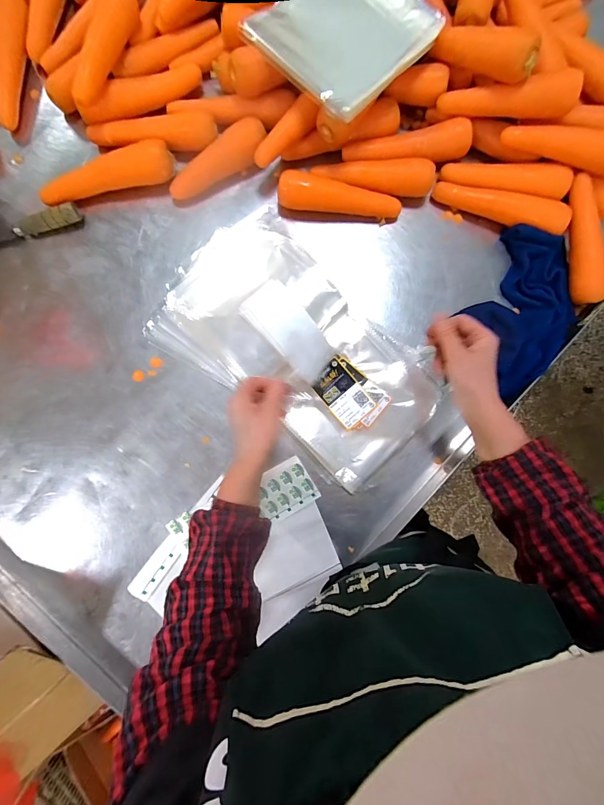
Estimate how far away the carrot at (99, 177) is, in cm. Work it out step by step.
Opposite edges: (40, 189), (175, 162)
Physical size ≈ 20.4 cm
Size in the image = √((175 − 40)² + (189 − 162)²) = 138 px
Focal length ≈ 350 px
Distance from the camera = focal length × physical size / size in the image = 350 × 20.4 / 138 = 51.7 cm
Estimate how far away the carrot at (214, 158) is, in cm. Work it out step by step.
Opposite edges: (175, 202), (262, 123)
Physical size ≈ 17.8 cm
Size in the image = √((262 − 175)² + (202 − 123)²) = 118 px
Distance from the camera = focal length × physical size / size in the image = 350 × 17.8 / 118 = 52.8 cm
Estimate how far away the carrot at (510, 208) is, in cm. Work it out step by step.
Opposite edges: (431, 196), (571, 220)
Physical size ≈ 22.1 cm
Size in the image = √((571 − 431)² + (220 − 196)²) = 142 px
Distance from the camera = focal length × physical size / size in the image = 350 × 22.1 / 142 = 54.5 cm
